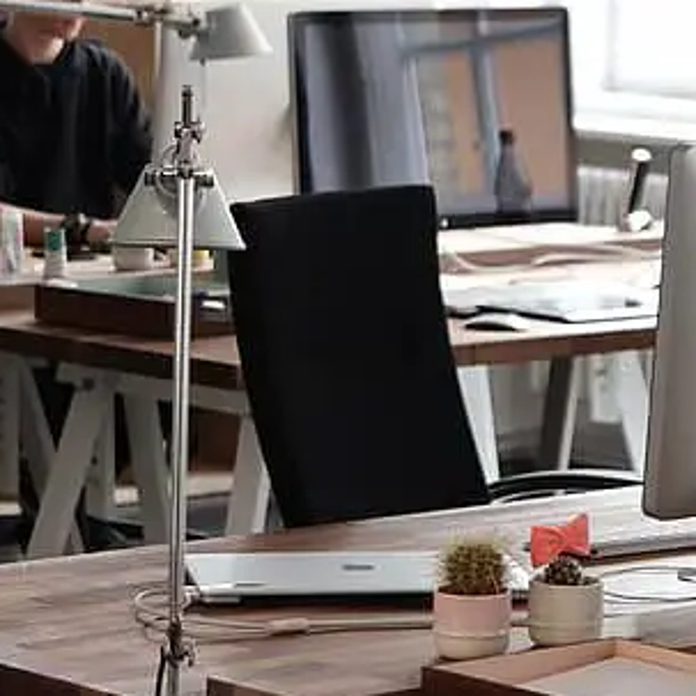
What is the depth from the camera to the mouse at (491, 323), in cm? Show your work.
Opposite edges: (463, 321), (527, 324)
Actual size parallel to the image plane ≈ 9.4 cm
Size in the image = √((527 − 463)² + (324 − 321)²) = 64 px
Focal length ≈ 3070 px
Depth = focal length × actual size ÷ size in the image = 3070 × 9.4 ÷ 64 = 450.9 cm
